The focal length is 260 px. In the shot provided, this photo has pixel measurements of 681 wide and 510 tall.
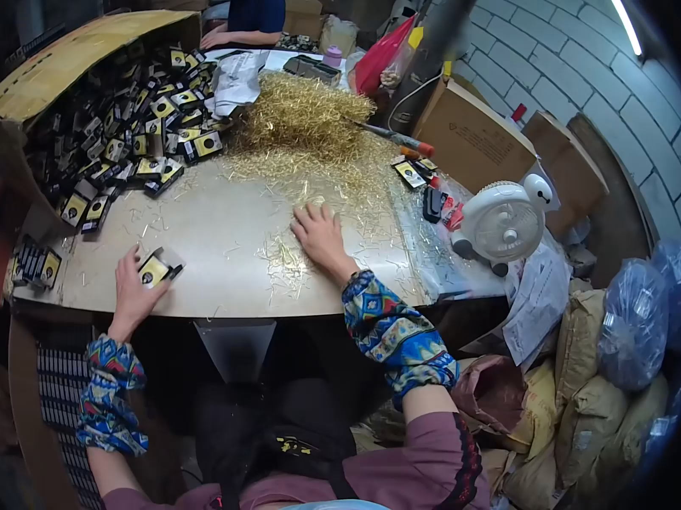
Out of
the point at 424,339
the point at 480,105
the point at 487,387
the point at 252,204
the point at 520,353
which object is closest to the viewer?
the point at 424,339

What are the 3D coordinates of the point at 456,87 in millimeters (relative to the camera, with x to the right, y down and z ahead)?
(354, -481, 596)

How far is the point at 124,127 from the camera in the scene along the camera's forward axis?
1.312 feet

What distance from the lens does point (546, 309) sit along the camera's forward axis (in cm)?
71.4

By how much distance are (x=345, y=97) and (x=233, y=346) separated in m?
0.615

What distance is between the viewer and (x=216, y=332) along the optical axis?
0.408 meters

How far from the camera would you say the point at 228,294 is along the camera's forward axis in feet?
1.392

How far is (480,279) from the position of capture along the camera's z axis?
59.6cm

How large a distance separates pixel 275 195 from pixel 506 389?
104.2cm

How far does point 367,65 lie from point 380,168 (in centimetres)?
32.0

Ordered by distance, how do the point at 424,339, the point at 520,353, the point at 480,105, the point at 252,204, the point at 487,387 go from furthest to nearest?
1. the point at 487,387
2. the point at 520,353
3. the point at 480,105
4. the point at 252,204
5. the point at 424,339

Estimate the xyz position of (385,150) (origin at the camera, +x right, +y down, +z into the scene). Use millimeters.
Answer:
(140, -312, 738)

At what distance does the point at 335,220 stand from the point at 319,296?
17.1 centimetres

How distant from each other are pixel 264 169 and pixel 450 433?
0.608m

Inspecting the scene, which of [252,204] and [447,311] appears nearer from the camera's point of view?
[252,204]

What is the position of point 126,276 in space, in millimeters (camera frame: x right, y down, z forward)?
(-335, 36, 311)

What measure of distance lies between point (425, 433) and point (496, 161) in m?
0.760

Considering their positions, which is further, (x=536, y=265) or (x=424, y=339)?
(x=536, y=265)

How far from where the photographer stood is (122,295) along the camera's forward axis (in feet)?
0.968

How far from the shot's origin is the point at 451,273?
1.939ft

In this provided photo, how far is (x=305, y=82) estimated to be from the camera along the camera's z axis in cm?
57.6

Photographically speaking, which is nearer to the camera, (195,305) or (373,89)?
(195,305)

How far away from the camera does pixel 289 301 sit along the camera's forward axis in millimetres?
455
